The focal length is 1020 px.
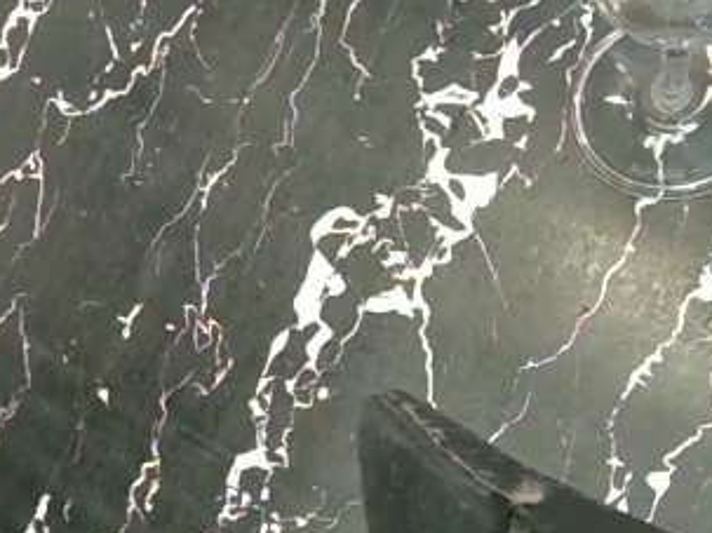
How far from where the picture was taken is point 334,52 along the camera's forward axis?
1.403 feet

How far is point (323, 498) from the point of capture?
0.40 meters

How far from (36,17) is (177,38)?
0.08 metres

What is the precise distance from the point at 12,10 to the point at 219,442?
9.04 inches

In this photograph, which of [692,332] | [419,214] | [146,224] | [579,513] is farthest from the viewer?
[146,224]

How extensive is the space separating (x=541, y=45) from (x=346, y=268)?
0.11 m

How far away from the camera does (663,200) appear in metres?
0.39

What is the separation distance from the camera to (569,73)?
15.89 inches

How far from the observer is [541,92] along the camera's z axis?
405mm

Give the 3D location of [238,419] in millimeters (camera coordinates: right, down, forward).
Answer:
(-49, 63, 417)

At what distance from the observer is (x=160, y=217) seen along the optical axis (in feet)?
1.43

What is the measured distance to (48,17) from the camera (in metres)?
0.46

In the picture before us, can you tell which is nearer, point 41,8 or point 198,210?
point 198,210

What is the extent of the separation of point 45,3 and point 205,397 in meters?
0.20

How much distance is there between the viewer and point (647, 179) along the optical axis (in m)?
0.39

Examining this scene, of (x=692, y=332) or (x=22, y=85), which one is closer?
(x=692, y=332)

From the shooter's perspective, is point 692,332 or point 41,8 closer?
point 692,332

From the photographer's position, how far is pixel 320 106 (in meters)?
0.43

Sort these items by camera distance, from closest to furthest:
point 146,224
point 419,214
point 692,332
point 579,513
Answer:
1. point 579,513
2. point 692,332
3. point 419,214
4. point 146,224

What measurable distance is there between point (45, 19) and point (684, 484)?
332 millimetres

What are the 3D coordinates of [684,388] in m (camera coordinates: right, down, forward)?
(0.110, 0.043, 0.380)

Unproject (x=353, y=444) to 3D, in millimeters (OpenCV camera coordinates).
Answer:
(-2, 70, 405)

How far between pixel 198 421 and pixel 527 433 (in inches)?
5.12
